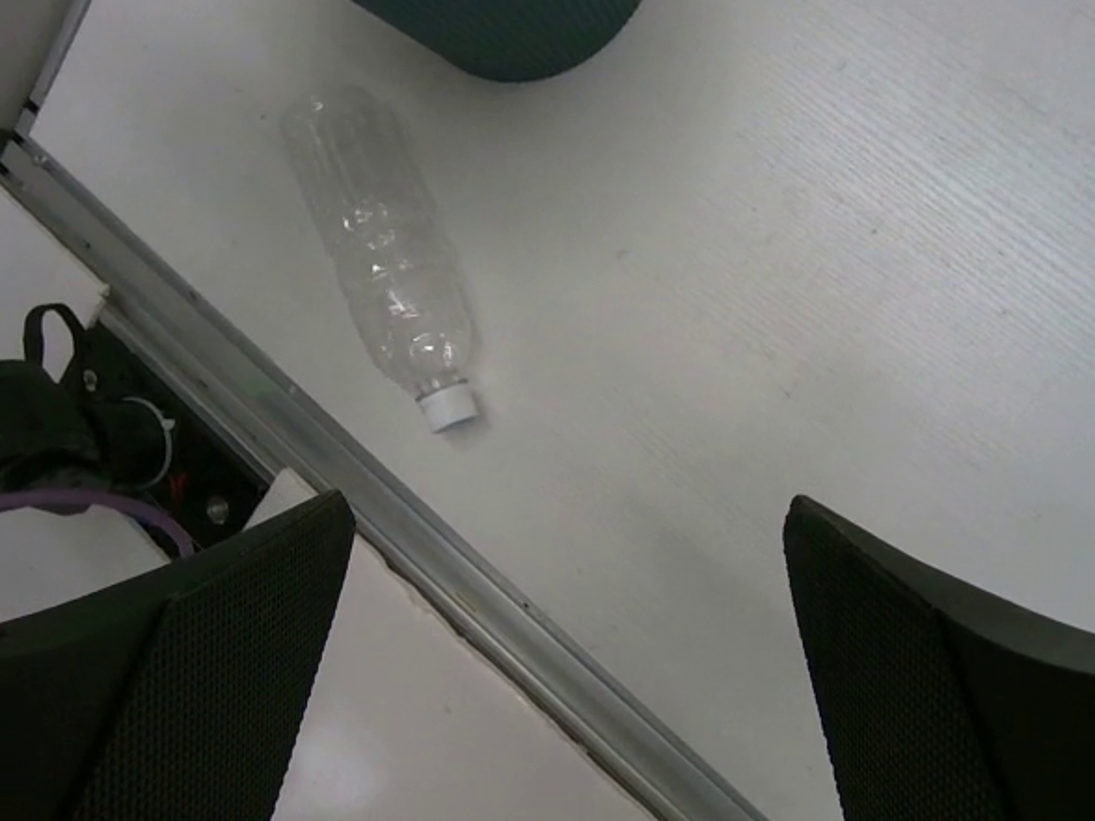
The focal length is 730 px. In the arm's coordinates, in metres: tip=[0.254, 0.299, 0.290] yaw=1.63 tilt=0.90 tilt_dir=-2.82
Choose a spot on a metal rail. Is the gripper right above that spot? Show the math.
Metal rail: at (468, 591)
Going straight down, the gripper lands at: (740, 443)
Gap right in the picture: about -0.172 m
Gap up in the picture: about -0.100 m
Picture right, in the arm's axes = (cos(yaw), sin(yaw)) = (cos(1.63), sin(1.63)) = (-0.059, 0.998)
Picture up, in the arm's axes = (-sin(yaw), cos(yaw)) = (-0.998, -0.059)
Move = gap right * picture right + gap up * picture up = -0.172 * (-0.059, 0.998) + (-0.100) * (-0.998, -0.059) = (0.110, -0.166) m
New position = tip + move = (0.254, 0.299) + (0.110, -0.166) = (0.364, 0.133) m
Distance to move = sqrt(0.110^2 + (-0.166)^2) = 0.199 m
Lined up (within 0.02 m)? 0.199 >= 0.02, so no
